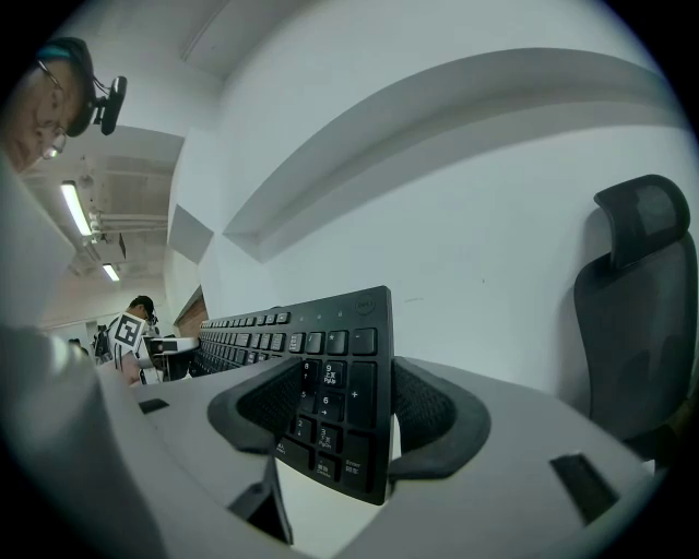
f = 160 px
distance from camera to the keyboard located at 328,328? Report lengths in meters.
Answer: ~0.112 m
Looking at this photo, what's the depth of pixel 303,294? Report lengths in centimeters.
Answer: ~60.0 cm
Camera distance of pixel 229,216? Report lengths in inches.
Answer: ~21.0 in
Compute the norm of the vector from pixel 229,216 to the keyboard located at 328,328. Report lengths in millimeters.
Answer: ~665 mm
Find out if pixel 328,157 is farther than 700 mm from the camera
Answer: no
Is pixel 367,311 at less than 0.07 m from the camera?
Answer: no
